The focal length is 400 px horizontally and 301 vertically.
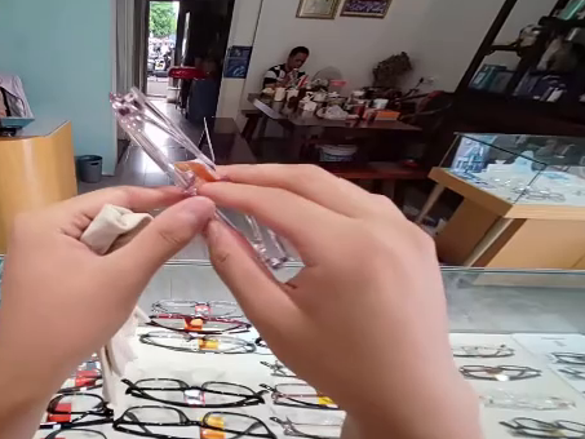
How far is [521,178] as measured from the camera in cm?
252.8

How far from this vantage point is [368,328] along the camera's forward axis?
155 mm

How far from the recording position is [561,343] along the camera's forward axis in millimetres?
1072

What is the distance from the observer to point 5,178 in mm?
1642

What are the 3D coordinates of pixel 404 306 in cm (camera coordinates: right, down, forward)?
(3.6, 4.1, 16.0)

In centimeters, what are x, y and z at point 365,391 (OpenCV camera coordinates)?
(2.6, 8.7, 16.5)

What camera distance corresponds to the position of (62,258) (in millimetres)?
152

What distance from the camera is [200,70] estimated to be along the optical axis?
590.6 cm

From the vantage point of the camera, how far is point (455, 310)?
1.060 m

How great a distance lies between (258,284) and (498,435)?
0.769m

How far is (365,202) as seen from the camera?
0.597ft

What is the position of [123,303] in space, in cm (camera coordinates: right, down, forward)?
(-7.1, 4.8, 16.1)

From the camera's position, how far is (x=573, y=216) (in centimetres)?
232.1

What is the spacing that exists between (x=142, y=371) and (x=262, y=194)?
2.078 ft
